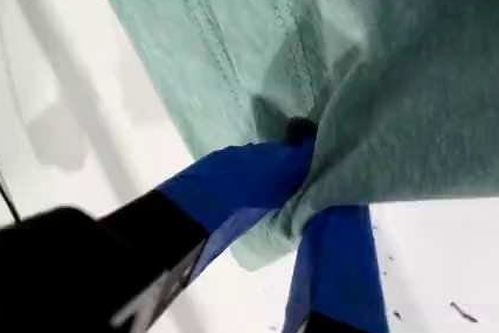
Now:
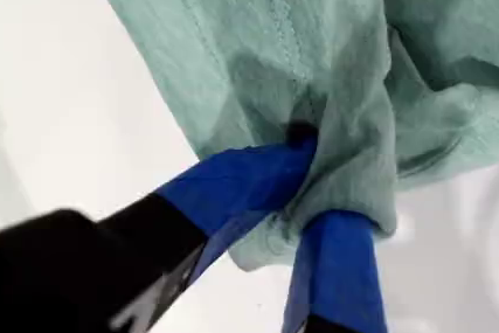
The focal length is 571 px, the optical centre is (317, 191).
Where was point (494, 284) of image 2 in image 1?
out of view
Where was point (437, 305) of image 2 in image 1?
out of view
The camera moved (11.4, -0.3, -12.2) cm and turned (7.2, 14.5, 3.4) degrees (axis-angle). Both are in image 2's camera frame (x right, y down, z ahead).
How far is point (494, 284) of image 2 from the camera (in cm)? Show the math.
Match in image 1: out of view, so can't triangulate
Estimated depth ≈ 25.0 cm
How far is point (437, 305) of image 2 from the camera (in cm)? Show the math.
Match in image 1: out of view, so can't triangulate
Estimated depth ≈ 26.7 cm
